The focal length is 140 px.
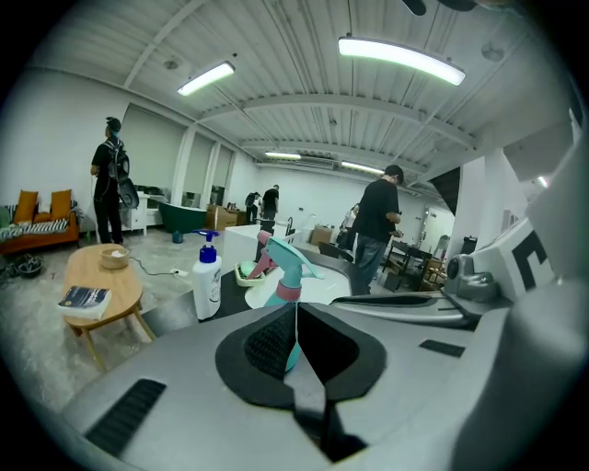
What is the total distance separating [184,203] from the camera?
3074mm

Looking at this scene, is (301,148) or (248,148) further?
(248,148)

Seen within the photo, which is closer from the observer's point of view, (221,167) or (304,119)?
(304,119)

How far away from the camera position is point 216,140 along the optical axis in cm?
317.1

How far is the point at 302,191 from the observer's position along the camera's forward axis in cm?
458.6

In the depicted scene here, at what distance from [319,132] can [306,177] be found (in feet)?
6.095

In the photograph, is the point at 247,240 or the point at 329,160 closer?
the point at 247,240

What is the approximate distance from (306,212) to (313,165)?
1.597 metres

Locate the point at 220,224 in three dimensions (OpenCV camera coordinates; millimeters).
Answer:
(-2022, -279, 3471)

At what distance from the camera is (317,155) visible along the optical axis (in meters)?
3.939

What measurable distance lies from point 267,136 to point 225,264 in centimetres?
337.4

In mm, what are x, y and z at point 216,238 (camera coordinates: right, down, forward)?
(-1737, 77, 2824)

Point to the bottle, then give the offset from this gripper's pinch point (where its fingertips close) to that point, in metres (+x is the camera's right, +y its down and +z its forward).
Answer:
(292, 275), offset (-0.012, -0.007, 0.045)

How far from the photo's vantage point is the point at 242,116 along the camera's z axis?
2433 millimetres

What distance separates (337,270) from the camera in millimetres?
650

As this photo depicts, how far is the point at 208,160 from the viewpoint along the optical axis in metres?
3.335

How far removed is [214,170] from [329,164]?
3507 millimetres

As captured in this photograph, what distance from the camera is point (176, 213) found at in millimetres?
2241
